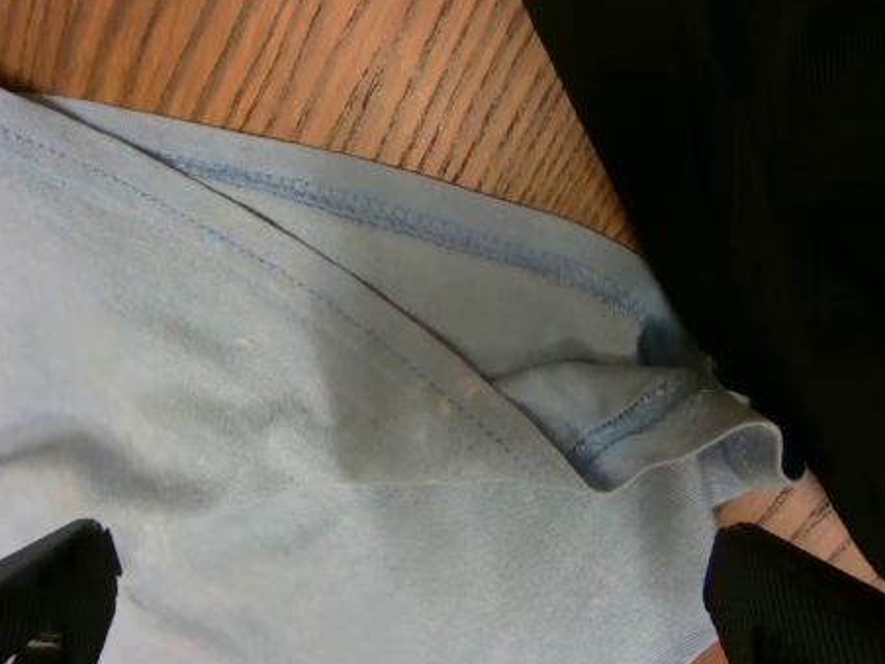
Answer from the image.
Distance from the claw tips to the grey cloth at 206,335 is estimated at 4 inches.
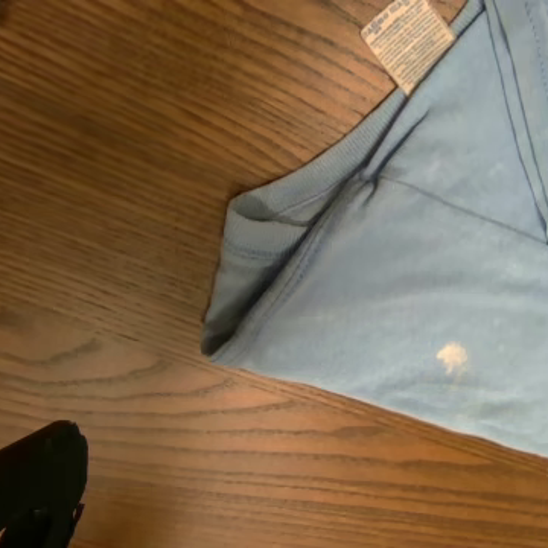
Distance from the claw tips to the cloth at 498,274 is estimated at 6 inches.
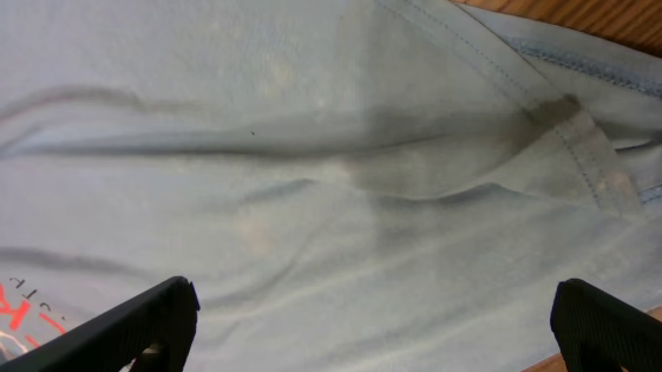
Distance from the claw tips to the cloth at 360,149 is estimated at 4 inches.
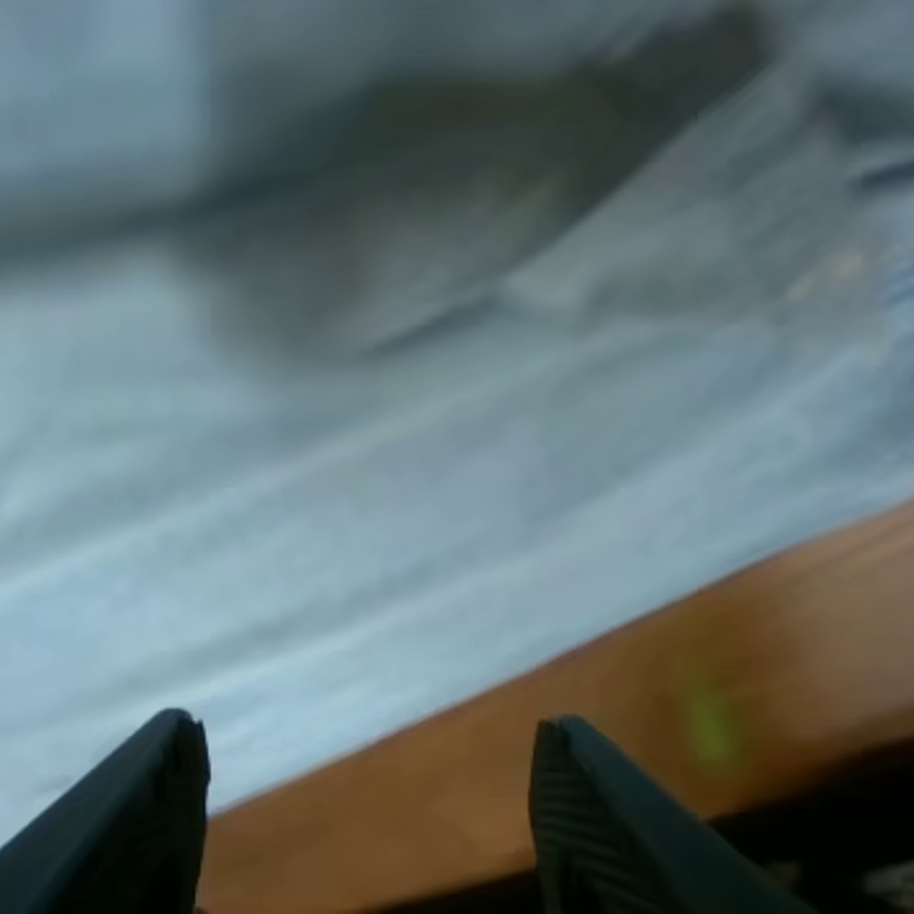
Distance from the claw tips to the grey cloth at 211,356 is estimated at 3 inches.
